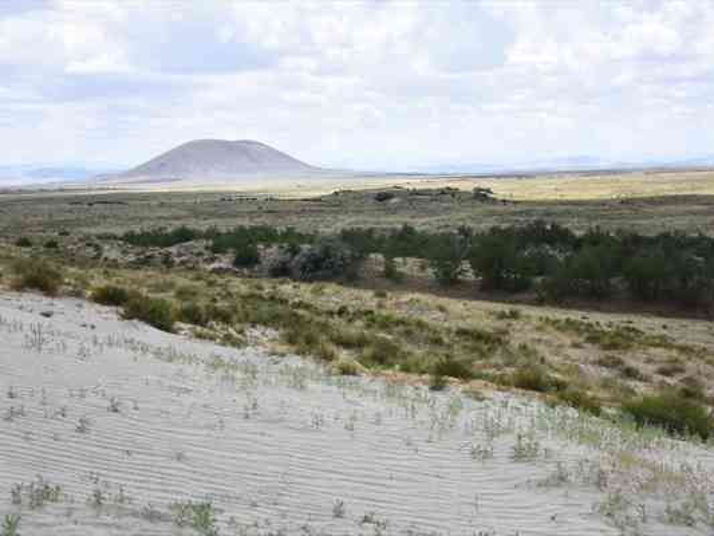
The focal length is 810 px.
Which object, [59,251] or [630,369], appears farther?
[59,251]

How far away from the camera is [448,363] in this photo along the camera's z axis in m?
13.8

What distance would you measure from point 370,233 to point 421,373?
2495 cm

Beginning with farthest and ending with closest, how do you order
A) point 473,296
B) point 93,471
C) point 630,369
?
point 473,296 → point 630,369 → point 93,471

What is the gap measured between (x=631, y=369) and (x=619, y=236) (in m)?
18.5

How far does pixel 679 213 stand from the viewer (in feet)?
187

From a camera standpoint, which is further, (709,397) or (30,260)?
(30,260)

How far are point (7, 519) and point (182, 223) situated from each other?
54.7 metres

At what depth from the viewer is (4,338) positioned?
10423 mm

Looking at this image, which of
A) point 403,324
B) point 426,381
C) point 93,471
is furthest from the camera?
point 403,324

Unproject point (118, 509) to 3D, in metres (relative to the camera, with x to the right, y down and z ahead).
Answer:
(-1.54, 1.56, 5.28)

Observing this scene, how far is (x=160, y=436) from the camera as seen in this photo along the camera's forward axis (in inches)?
285

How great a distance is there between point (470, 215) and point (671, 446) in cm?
5002

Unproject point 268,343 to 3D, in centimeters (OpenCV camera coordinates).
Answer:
(-166, 142, 1524)

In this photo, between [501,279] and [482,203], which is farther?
[482,203]

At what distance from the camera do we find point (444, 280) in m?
27.4

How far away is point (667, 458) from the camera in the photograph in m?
8.30

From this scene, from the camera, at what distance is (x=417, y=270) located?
29229 millimetres

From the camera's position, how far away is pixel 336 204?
75.9 m

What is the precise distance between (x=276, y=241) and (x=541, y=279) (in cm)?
1238

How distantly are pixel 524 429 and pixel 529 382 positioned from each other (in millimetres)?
4135

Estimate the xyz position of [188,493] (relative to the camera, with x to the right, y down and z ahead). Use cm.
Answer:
(-122, 163, 590)

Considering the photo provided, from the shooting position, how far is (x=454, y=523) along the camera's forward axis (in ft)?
19.5
